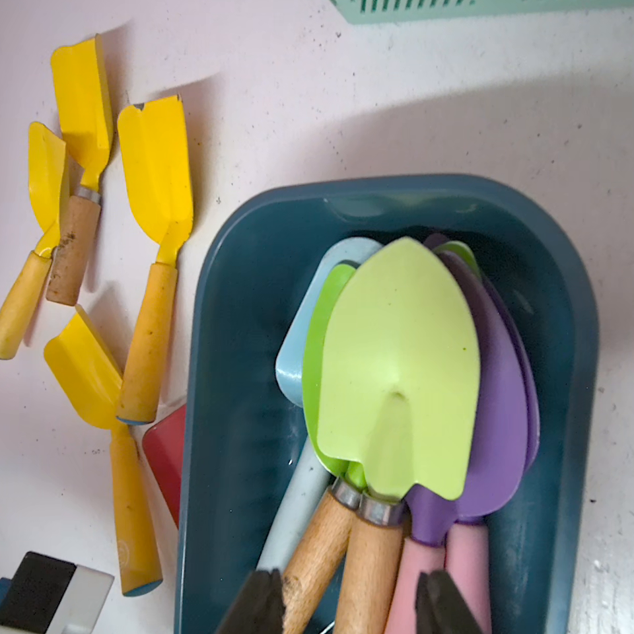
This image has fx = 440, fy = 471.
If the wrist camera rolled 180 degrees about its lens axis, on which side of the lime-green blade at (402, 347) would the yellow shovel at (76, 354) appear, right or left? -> Right
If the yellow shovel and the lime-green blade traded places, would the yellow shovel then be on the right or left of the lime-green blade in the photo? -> Right
